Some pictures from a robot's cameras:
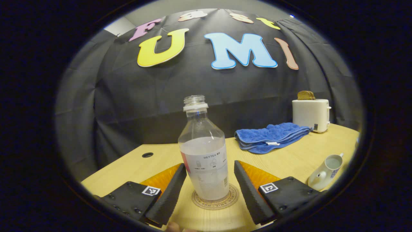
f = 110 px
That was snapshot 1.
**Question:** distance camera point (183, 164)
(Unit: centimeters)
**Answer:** 12.3

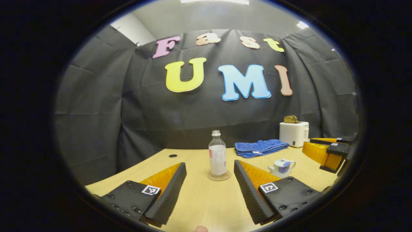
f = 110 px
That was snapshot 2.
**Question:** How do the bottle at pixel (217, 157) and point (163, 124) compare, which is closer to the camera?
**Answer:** bottle at pixel (217, 157)

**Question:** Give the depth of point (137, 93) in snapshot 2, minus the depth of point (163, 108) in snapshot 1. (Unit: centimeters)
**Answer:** 28.2

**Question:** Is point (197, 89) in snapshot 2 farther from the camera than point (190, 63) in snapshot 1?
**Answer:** Yes

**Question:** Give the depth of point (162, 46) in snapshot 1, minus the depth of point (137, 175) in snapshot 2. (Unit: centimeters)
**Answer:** 8.0

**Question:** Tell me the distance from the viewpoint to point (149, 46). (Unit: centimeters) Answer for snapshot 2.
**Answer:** 75.4

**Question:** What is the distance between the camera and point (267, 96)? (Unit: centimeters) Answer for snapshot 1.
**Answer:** 42.7

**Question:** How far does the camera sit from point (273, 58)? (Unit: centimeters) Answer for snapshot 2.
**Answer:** 61.3

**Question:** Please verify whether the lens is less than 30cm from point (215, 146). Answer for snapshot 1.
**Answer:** Yes

